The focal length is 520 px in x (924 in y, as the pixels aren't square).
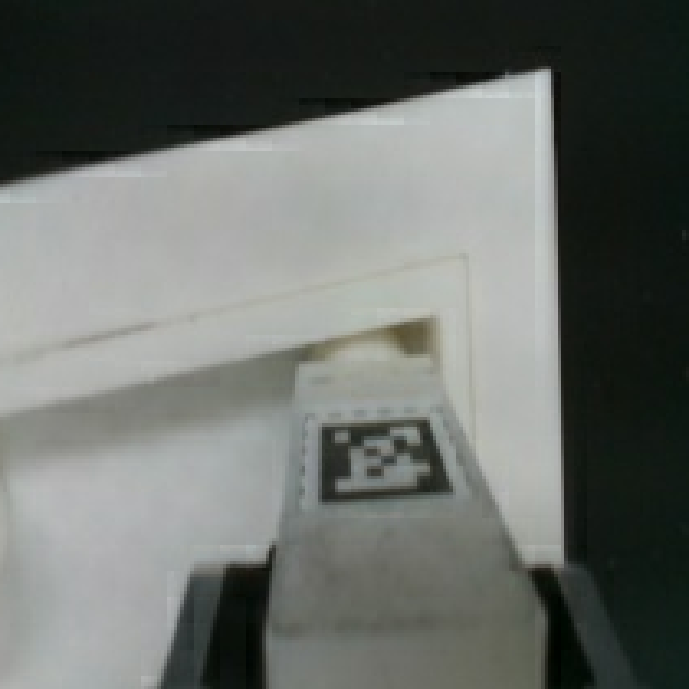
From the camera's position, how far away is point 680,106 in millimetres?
138

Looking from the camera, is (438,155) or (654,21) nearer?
(438,155)

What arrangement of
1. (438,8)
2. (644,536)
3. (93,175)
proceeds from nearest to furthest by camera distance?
1. (93,175)
2. (438,8)
3. (644,536)

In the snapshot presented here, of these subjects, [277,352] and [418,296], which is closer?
[418,296]

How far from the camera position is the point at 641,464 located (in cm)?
15.2

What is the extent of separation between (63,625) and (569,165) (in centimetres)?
16.0

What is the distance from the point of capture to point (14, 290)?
0.112 m

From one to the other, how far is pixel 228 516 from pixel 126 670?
4.1cm

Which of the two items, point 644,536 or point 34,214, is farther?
point 644,536

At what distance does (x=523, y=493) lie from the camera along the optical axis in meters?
0.121

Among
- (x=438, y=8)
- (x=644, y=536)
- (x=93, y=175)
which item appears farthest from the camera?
(x=644, y=536)

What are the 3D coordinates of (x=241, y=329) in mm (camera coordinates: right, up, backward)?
(-23, 2, -114)

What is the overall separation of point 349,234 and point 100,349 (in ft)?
0.183

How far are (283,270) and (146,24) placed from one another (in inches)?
2.18

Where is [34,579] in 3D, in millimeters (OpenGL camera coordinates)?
(-88, -37, -150)

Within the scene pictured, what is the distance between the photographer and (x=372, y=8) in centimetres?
13.3

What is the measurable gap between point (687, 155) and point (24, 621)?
0.657 ft

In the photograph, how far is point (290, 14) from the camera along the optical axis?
133mm

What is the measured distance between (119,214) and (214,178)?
0.80 inches

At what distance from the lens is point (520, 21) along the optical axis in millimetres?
134

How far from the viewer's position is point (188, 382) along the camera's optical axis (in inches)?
5.64

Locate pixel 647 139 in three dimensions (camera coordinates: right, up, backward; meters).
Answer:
(0.083, 0.031, -0.139)

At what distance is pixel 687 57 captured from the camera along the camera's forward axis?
13.7cm
